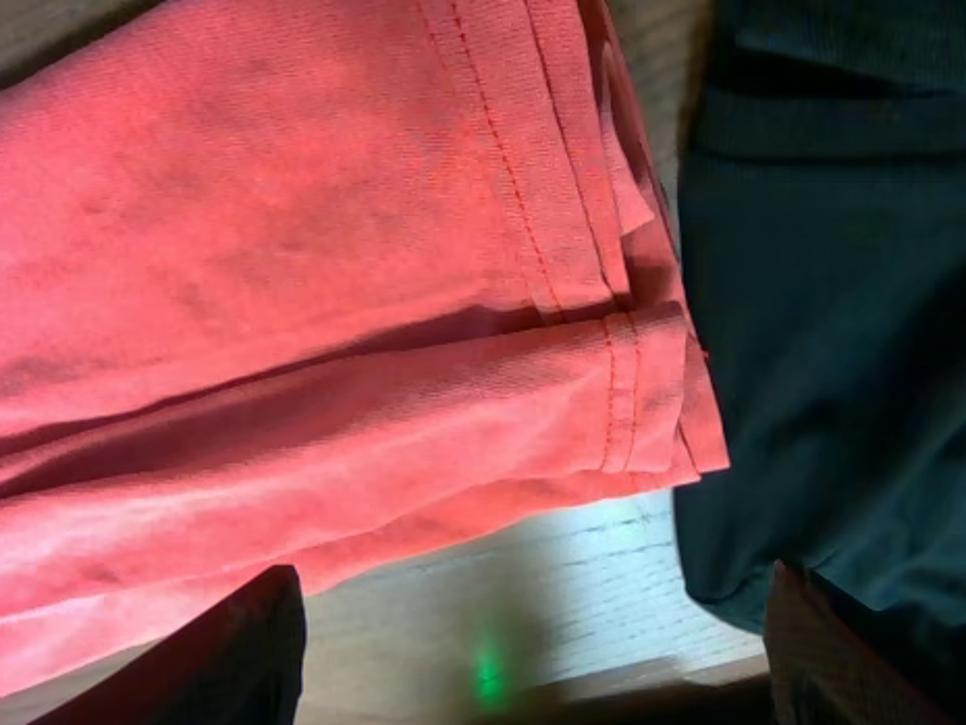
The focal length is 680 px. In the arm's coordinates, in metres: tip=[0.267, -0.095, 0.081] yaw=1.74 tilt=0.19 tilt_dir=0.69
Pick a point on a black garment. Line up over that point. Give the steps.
Black garment: pixel (940, 196)
Spot straight below the gripper: (498, 329)
Offset right in the picture: about 0.098 m
Offset up in the picture: about 0.031 m
Picture right, in the arm's axes = (cos(yaw), sin(yaw)) = (cos(1.74), sin(1.74)) = (-0.168, 0.986)
Picture up, in the arm's axes = (-sin(yaw), cos(yaw)) = (-0.986, -0.168)
Move = offset right * picture right + offset up * picture up = 0.098 * (-0.168, 0.986) + 0.031 * (-0.986, -0.168) = (-0.047, 0.091) m
Goal = tip + move = (0.267, -0.095) + (-0.047, 0.091) = (0.220, -0.004) m
Distance to move = sqrt((-0.047)^2 + 0.091^2) = 0.102 m
Lined up already (within 0.02 m)? 0.102 >= 0.02, so no
